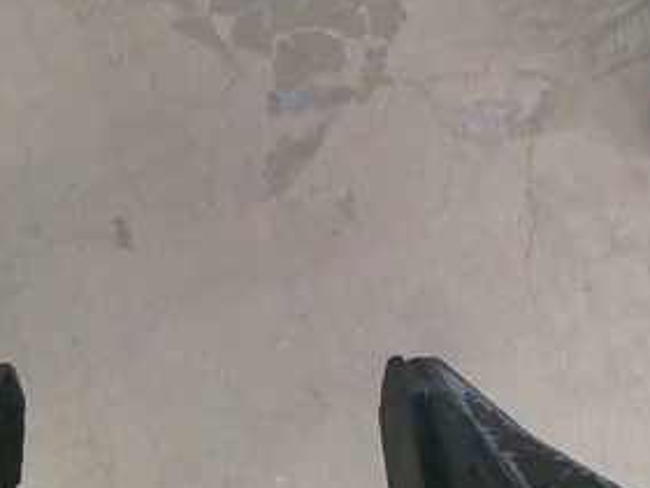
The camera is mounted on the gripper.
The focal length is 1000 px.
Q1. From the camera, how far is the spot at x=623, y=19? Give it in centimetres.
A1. Roughly 40.1 cm from the viewpoint.

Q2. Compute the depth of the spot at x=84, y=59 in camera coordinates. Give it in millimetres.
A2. Looks like 338 mm.

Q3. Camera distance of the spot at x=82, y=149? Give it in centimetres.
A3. The spot at x=82, y=149 sits about 33.2 cm away.

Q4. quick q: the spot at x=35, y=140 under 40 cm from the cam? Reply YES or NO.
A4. YES

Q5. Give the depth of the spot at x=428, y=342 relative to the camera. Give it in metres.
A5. About 0.350 m from the camera.

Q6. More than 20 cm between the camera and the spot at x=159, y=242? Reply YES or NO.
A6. YES

